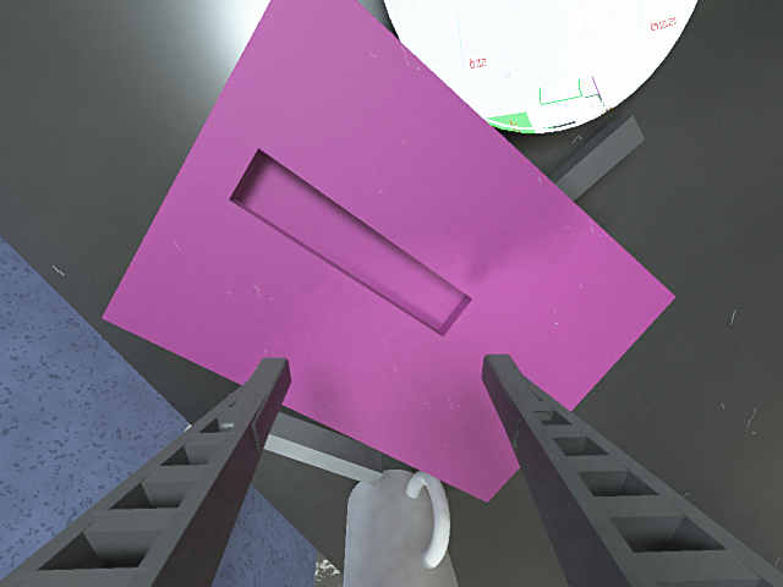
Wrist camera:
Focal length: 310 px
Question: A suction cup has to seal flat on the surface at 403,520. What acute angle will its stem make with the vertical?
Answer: Approx. 88 deg

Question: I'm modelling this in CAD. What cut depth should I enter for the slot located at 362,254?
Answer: Approx. 0.8 cm

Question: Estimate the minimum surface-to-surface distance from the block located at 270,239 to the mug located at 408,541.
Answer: Approx. 2.3 cm

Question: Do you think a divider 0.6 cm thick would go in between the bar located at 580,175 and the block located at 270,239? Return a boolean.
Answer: True

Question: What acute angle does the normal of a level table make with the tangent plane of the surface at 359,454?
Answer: Approx. 0 deg

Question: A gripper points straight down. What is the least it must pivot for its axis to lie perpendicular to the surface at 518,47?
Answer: Approx. 0 deg

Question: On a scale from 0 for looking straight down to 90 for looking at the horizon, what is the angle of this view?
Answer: Approx. 18 deg

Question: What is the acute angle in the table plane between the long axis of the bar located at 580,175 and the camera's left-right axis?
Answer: Approx. 42 deg

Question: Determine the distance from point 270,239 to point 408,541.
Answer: Approx. 20.2 cm

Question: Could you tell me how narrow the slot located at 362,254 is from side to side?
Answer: Approx. 2.2 cm

